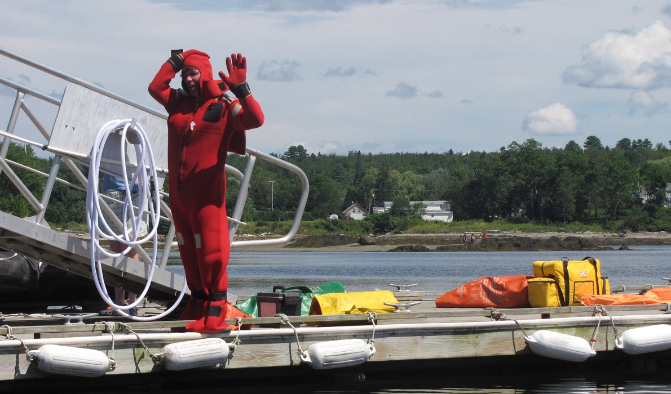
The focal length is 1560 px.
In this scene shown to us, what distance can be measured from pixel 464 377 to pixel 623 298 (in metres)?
2.83

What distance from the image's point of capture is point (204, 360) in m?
12.4

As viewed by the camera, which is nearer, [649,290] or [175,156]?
[175,156]

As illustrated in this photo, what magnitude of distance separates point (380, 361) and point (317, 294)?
297 cm

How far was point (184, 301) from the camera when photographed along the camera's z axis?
17375 millimetres

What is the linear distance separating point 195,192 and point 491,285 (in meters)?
5.18

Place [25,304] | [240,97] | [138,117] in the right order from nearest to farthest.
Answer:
[240,97], [138,117], [25,304]

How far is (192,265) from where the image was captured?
1336cm

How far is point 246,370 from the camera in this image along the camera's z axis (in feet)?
44.2

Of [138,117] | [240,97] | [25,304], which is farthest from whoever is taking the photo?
[25,304]

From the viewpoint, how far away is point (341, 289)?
17453 millimetres

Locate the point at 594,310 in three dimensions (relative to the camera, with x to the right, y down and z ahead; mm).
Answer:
(2556, 1126, 15406)

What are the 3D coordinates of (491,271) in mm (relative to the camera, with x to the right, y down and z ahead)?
(7818, 3718, 78312)

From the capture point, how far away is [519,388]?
1528cm

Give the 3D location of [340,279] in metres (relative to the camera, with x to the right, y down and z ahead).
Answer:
(0.23, 3.52, 66.50)

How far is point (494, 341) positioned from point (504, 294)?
229cm

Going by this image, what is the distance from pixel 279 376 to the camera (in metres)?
13.9

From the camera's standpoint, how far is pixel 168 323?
42.6 ft

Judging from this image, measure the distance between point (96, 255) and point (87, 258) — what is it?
110 centimetres

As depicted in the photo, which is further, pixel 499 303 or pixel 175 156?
pixel 499 303

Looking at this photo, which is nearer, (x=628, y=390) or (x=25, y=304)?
(x=628, y=390)

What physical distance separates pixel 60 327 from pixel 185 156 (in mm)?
1730

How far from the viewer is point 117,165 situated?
14922 millimetres
